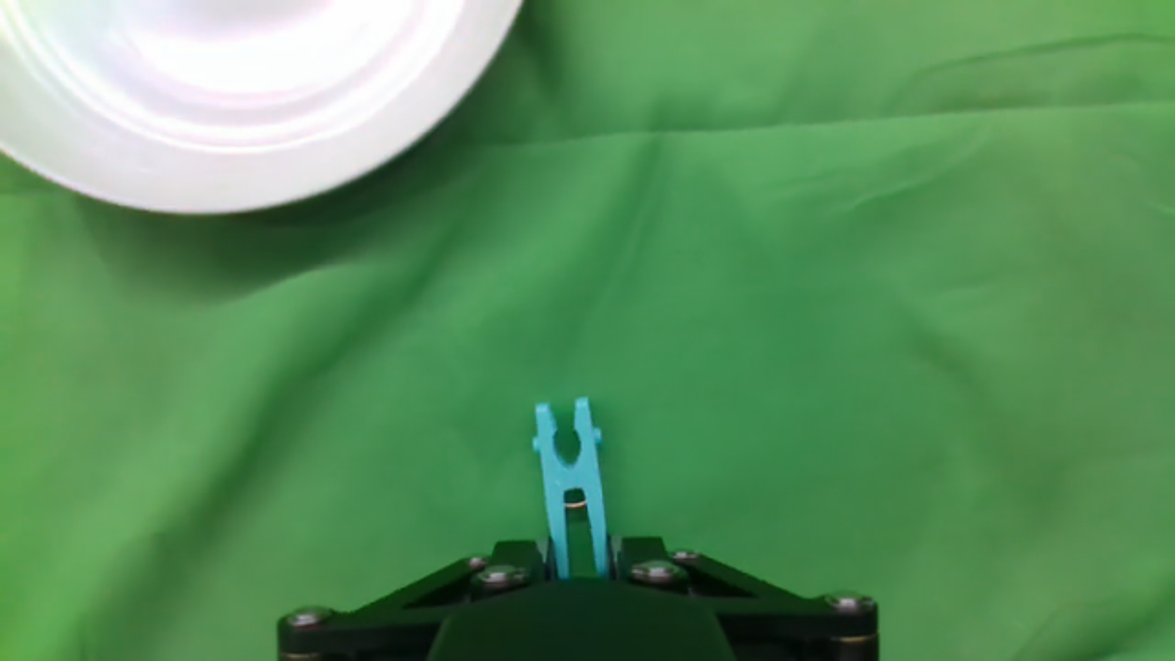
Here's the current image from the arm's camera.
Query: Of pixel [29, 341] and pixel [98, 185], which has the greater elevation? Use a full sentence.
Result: Of pixel [29, 341] and pixel [98, 185], pixel [98, 185] is higher.
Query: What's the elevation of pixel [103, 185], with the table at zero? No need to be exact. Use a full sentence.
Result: Measured up from the table, pixel [103, 185] is at 2 cm.
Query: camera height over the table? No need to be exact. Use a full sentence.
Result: The camera is 26 cm above the table.
